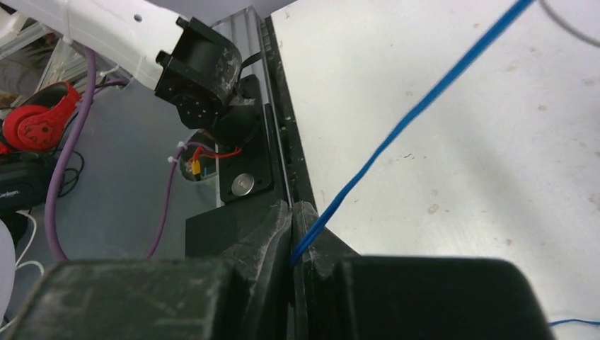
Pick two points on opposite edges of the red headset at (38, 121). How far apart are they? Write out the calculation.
Real span ≈ 9.1 cm
Edge pixels: (25, 102), (55, 145)
Span in pixels = sqrt((55 - 25)^2 + (145 - 102)^2) = 52 px
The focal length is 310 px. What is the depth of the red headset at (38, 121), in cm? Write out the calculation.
Distance = focal length * real span / span in pixels = 310 * 9.1 / 52 = 54.2 cm
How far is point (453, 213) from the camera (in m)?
0.278
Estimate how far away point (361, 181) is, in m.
0.327
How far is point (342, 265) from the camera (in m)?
0.039
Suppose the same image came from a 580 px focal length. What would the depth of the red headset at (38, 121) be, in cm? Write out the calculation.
Distance = focal length * real span / span in pixels = 580 * 9.1 / 52 = 101.5 cm
